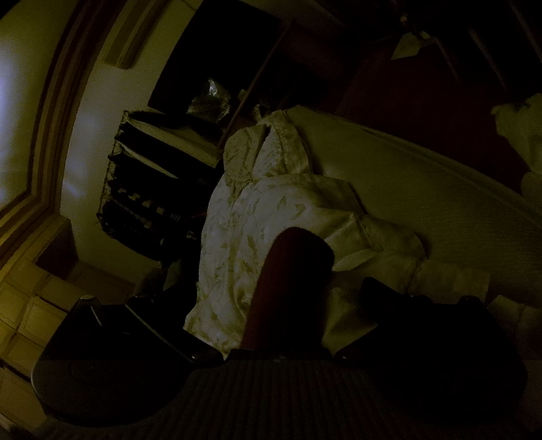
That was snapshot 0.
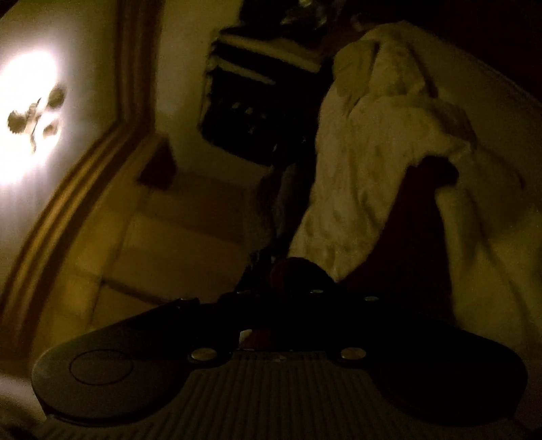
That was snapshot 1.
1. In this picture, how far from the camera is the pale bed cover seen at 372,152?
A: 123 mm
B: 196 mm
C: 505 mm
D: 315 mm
C: 505 mm
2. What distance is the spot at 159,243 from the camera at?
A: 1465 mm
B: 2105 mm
B: 2105 mm
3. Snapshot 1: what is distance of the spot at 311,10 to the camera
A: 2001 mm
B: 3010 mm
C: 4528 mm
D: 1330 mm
D: 1330 mm
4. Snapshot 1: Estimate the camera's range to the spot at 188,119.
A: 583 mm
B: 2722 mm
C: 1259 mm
B: 2722 mm
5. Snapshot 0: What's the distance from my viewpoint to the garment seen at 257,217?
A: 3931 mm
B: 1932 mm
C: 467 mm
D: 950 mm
C: 467 mm
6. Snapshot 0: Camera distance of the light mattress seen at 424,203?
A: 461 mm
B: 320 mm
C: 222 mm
B: 320 mm
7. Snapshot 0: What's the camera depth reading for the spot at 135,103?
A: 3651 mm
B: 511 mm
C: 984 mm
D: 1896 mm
D: 1896 mm
